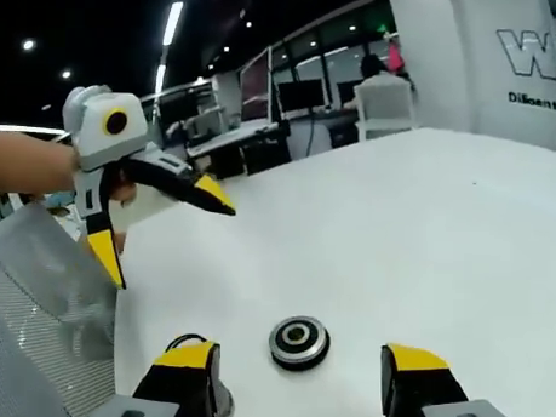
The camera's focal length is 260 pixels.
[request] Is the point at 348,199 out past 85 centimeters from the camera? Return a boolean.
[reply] False
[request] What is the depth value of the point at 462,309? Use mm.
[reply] Looks like 159 millimeters.
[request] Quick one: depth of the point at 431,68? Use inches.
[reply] The depth is 68.2 inches.
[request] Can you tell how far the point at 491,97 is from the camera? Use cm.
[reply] 142.0 centimeters.
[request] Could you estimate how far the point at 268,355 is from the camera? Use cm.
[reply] 17.3 centimeters.
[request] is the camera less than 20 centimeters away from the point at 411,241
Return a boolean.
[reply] False
